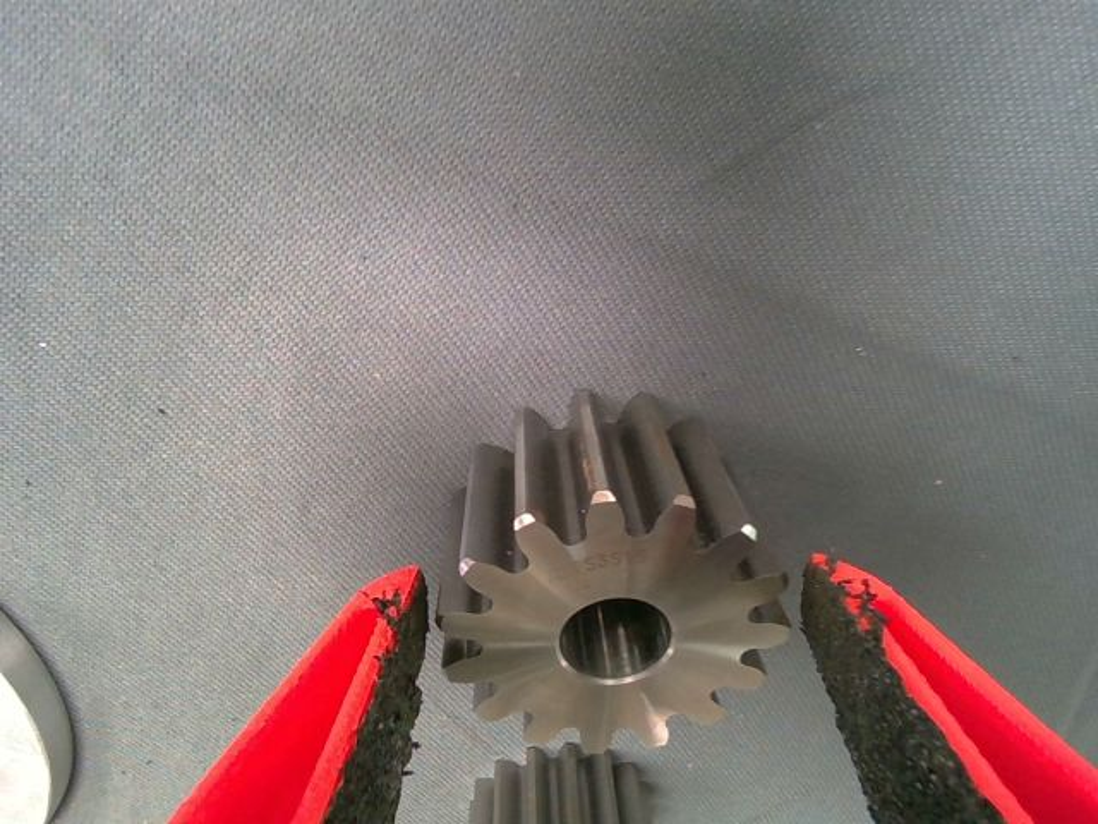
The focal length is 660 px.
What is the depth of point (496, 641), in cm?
8.6
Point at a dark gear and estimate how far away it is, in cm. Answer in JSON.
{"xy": [560, 793], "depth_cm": 13.6}
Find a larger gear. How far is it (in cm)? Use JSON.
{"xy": [611, 582], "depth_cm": 8.2}
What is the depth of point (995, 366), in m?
0.105
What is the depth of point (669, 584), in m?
0.083
